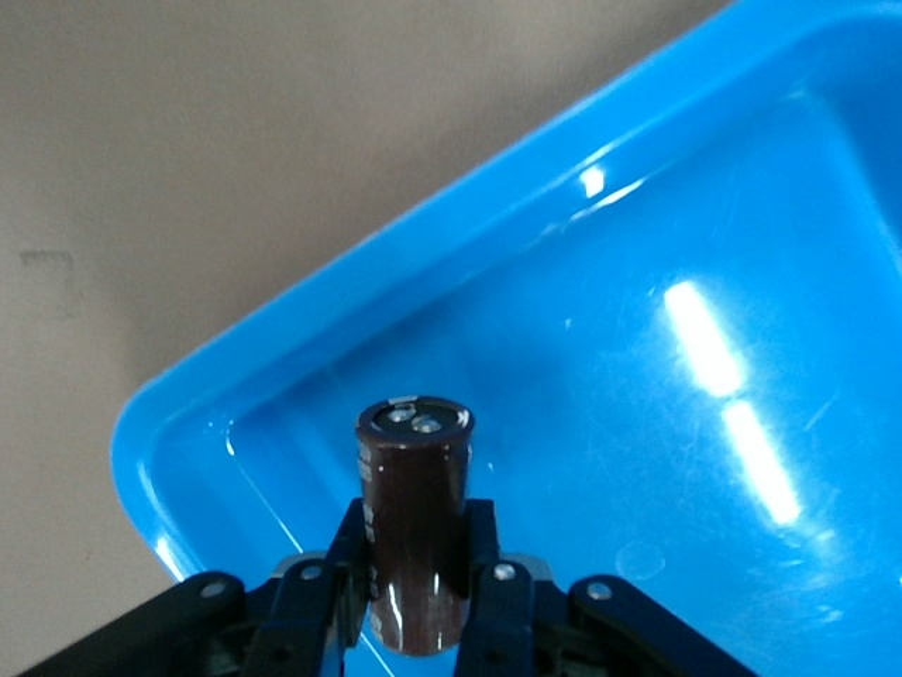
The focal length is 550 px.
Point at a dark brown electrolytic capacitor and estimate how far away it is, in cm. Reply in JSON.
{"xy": [412, 522], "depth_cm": 12.5}
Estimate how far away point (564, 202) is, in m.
0.153
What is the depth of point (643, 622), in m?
0.100
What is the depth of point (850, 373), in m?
0.159
